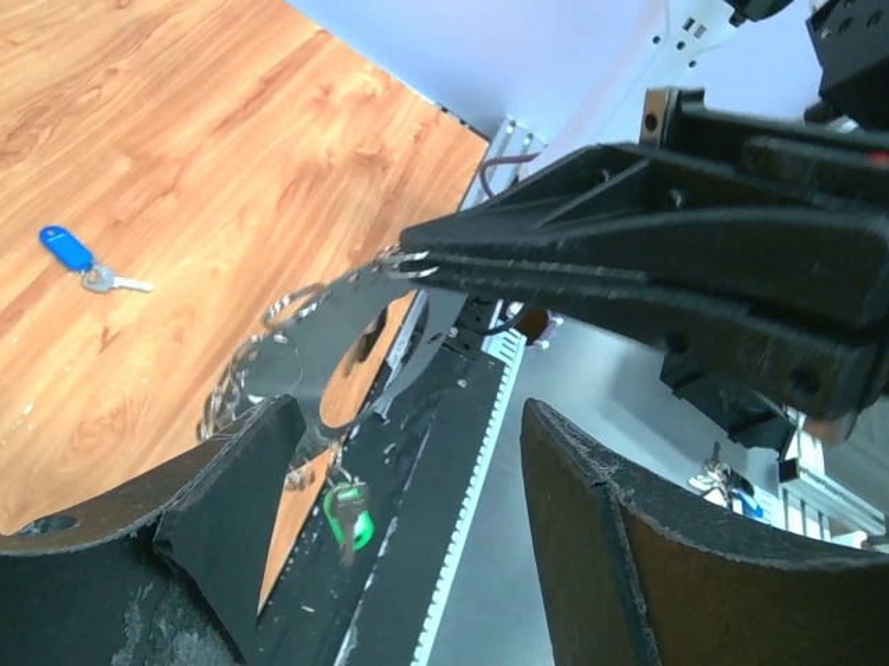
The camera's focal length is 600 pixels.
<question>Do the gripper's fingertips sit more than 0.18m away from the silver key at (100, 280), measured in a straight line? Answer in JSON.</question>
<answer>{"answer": true}</answer>
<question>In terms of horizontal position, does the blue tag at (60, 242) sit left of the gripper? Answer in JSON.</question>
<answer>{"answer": true}</answer>
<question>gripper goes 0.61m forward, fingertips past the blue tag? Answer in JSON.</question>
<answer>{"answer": true}</answer>
